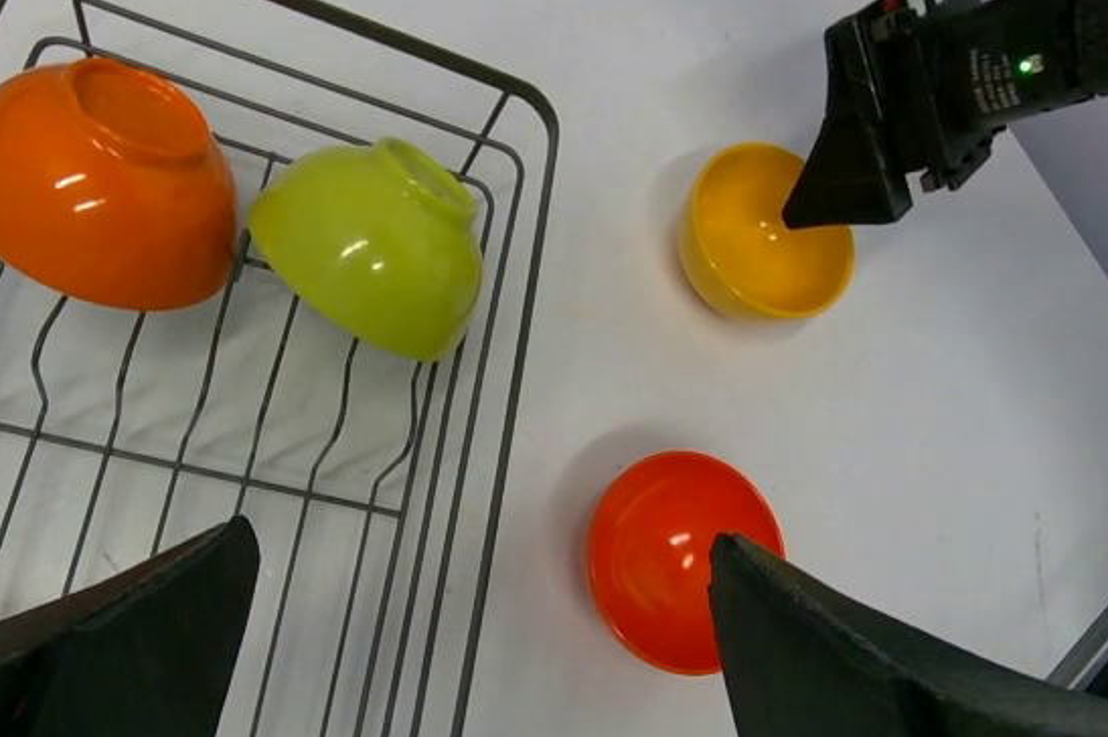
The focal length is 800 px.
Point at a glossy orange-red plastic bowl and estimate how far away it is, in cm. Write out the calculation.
Position in the image: (90, 185)
Edges: (58, 291), (133, 66)
Size in the image = sqrt((133 - 58)^2 + (291 - 66)^2) = 237 px
Actual size: about 9.5 cm
Distance = focal length * actual size / size in the image = 800 * 9.5 / 237 = 32.1 cm
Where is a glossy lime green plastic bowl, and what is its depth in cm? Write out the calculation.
Position in the image: (373, 246)
Edges: (283, 172), (477, 305)
Size in the image = sqrt((477 - 283)^2 + (305 - 172)^2) = 235 px
Actual size: about 9.9 cm
Distance = focal length * actual size / size in the image = 800 * 9.9 / 235 = 33.7 cm
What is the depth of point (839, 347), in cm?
53.4
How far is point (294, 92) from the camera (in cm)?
44.4
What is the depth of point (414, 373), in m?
0.424
